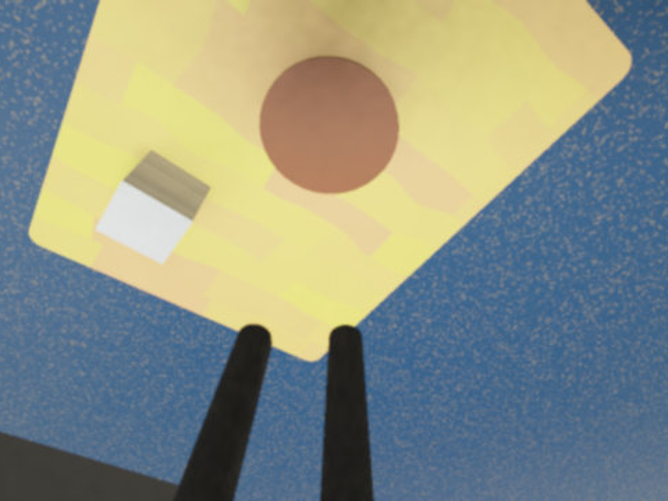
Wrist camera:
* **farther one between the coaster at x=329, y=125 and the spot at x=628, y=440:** spot at x=628, y=440
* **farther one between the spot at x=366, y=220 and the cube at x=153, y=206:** spot at x=366, y=220
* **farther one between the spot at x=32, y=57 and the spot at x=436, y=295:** spot at x=436, y=295
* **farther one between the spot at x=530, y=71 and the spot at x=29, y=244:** spot at x=29, y=244
